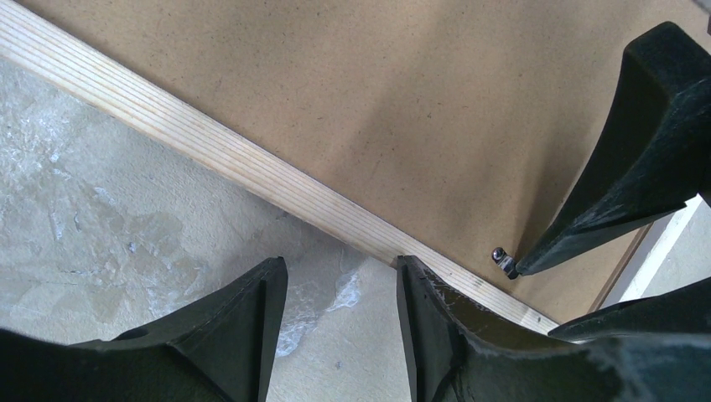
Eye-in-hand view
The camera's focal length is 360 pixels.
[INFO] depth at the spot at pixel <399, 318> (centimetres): 17.4
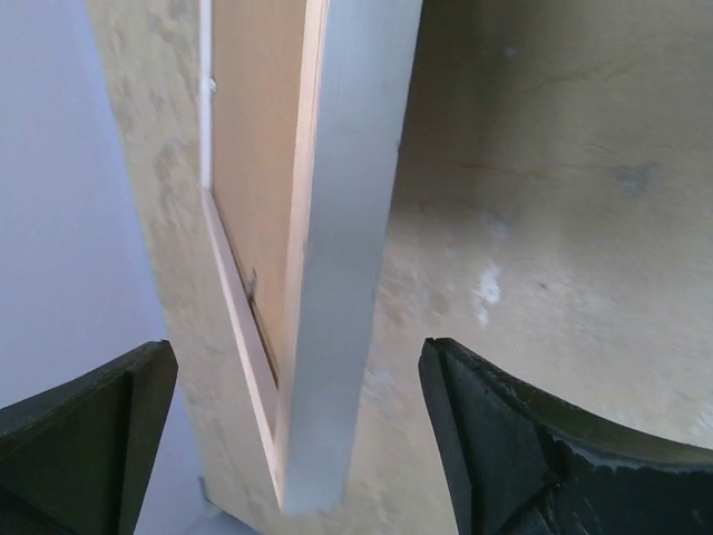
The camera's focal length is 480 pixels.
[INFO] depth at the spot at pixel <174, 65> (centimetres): 43.7
